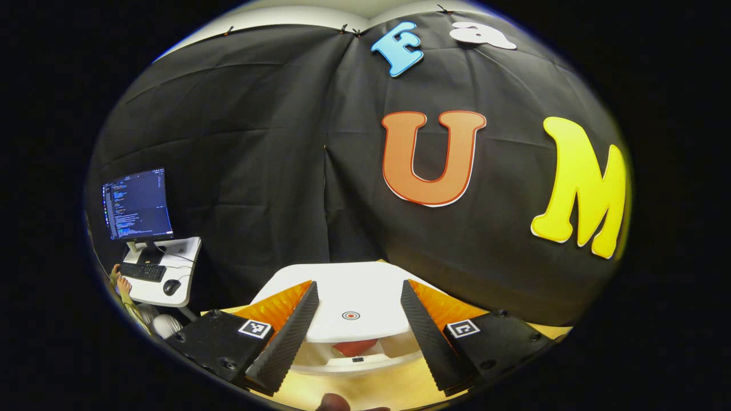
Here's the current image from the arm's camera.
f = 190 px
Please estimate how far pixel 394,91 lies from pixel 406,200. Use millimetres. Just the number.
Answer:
397
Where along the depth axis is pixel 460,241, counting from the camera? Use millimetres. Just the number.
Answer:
403
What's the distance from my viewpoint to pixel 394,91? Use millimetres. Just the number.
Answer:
455
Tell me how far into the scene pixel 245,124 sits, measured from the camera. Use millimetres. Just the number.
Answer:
526
